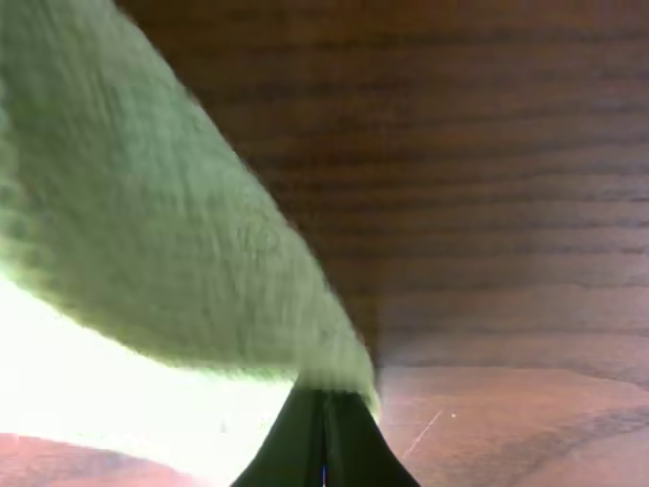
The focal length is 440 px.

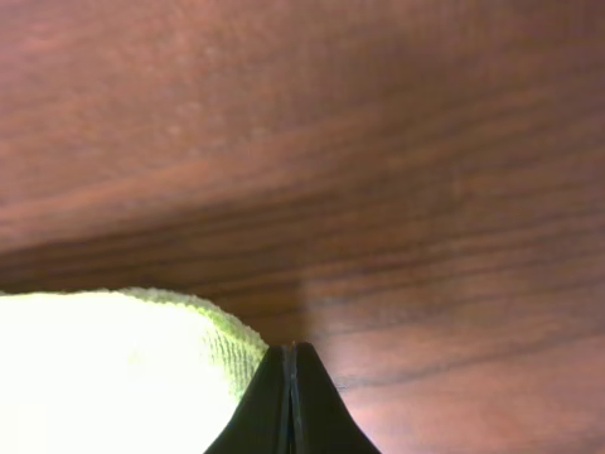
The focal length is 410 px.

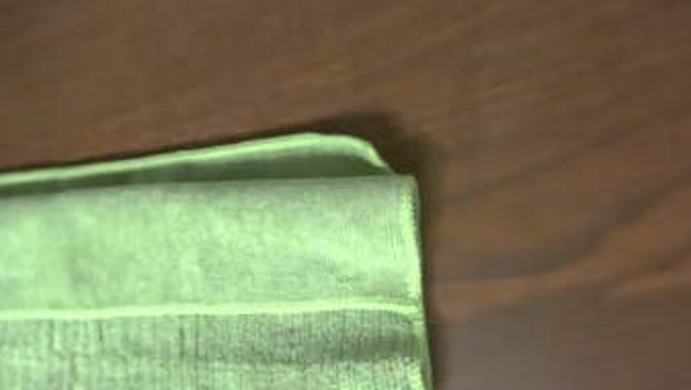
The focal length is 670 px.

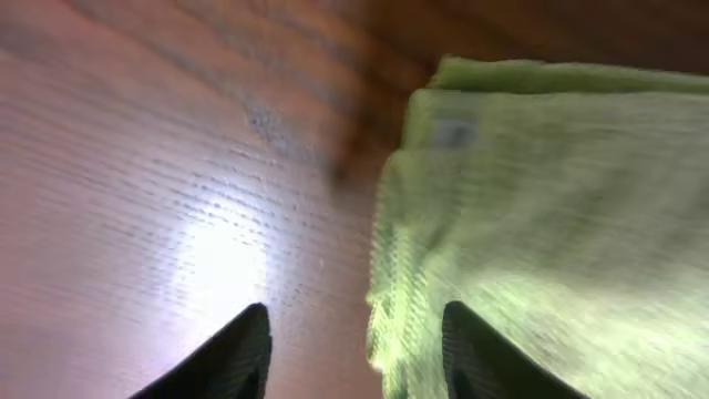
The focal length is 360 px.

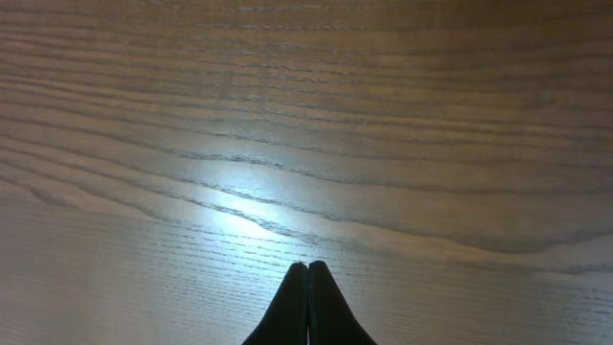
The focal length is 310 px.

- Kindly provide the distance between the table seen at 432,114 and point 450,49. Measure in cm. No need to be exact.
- Roughly 3 cm in a straight line.
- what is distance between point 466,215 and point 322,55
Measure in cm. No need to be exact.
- It comes to 12 cm.
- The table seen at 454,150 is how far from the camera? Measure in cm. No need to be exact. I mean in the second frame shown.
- I'd estimate 13 cm.
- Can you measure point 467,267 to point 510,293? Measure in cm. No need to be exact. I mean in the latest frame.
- The distance is about 3 cm.
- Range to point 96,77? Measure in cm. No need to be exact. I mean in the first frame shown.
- 7 cm from the camera.
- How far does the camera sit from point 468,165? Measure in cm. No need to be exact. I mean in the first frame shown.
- Roughly 7 cm.
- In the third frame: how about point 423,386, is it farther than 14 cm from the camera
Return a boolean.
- true
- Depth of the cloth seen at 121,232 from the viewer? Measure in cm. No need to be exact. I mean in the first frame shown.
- Somewhere near 8 cm.
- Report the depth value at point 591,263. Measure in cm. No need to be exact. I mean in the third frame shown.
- 27 cm or so.
